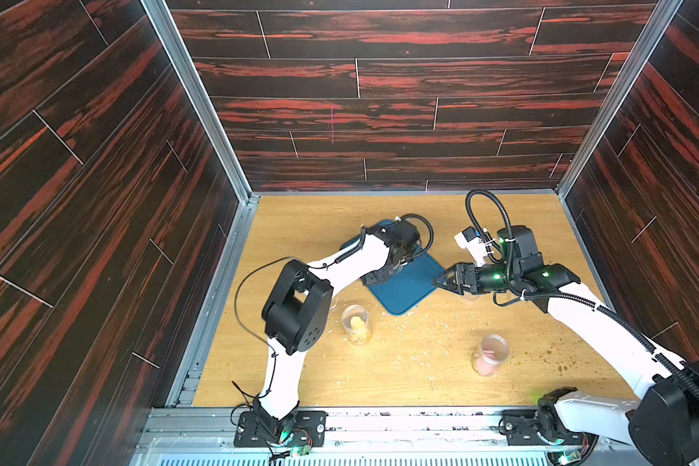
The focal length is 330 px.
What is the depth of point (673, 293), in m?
0.77
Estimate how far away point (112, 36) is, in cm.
67.7
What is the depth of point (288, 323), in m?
0.53
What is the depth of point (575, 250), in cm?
108.1
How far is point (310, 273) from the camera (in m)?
0.54
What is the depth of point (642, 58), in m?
0.85
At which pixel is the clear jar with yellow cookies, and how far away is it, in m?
(356, 319), 0.860 m
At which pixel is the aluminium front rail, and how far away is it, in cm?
(359, 436), 75.1 cm
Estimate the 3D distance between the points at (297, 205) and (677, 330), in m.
1.14
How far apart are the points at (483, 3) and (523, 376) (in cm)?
90.5
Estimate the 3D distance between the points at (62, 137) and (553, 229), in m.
1.27
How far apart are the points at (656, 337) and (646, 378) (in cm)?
53.4
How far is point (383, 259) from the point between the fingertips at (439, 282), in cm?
18.0
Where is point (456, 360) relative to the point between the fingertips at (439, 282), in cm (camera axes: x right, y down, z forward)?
5.9, 21.6, 8.5
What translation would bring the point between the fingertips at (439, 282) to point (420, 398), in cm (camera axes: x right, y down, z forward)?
-4.1, 28.6, 3.0
